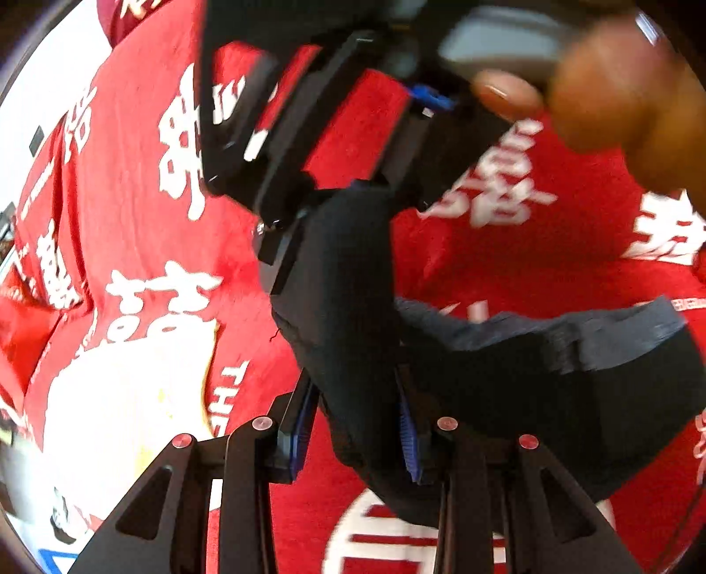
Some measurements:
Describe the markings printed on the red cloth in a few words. White characters and lettering
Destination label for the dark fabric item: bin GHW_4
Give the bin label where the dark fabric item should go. Bin GHW_4
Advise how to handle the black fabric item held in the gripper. Grip it gently and lift it slowly so the fabric doesn't snag or stretch.
Checking: how far is the red printed cloth at column 133, row 185 from my camera right now, in millimetres? 354 millimetres
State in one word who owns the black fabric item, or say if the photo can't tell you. Unknown
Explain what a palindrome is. A palindrome is a word or phrase that reads the same forwards and backwards.
